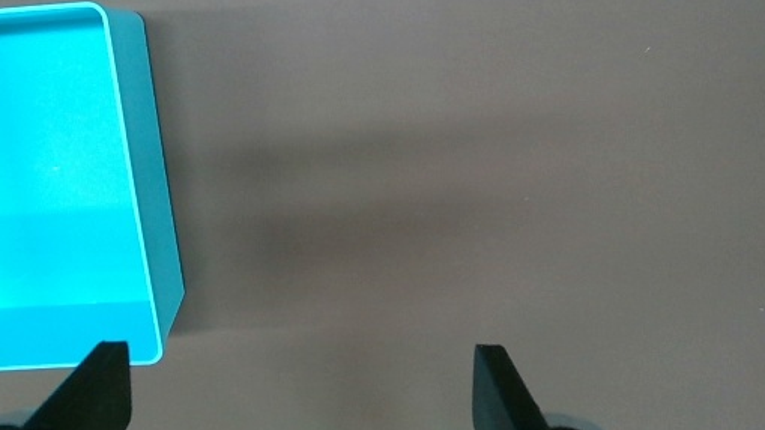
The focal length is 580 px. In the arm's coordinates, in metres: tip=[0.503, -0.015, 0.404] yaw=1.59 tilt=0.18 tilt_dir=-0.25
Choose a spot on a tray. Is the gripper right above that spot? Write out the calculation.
Tray: pixel (157, 193)
Spot straight below the gripper: (349, 92)
Error right in the image ≈ -0.182 m
Error up in the image ≈ -0.085 m
Image right, in the arm's axes = (cos(yaw), sin(yaw)) = (cos(1.59), sin(1.59)) = (-0.019, 1.000)
Image up, in the arm's axes = (-sin(yaw), cos(yaw)) = (-1.000, -0.019)
Move = error right * image right + error up * image up = -0.182 * (-0.019, 1.000) + (-0.085) * (-1.000, -0.019) = (0.088, -0.180) m
Goal = tip + move = (0.503, -0.015) + (0.088, -0.180) = (0.591, -0.195) m
Distance to move = sqrt(0.088^2 + (-0.180)^2) = 0.200 m
Lined up (within 0.02 m)? 0.200 >= 0.02, so no
